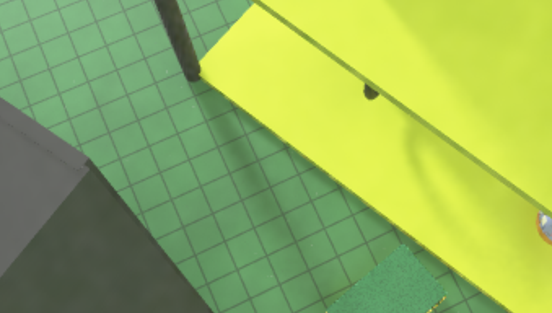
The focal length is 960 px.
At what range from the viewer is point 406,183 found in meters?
0.904

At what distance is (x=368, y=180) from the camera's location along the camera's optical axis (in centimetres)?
90.7

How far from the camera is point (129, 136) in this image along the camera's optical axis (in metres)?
0.951

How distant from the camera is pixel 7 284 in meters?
0.446

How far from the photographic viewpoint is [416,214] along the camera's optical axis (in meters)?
0.894

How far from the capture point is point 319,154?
3.014 feet

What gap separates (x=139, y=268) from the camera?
59.3 cm

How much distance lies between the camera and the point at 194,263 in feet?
2.978

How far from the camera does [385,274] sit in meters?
0.866

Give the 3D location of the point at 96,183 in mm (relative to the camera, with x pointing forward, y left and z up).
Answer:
(464, 82, -12)
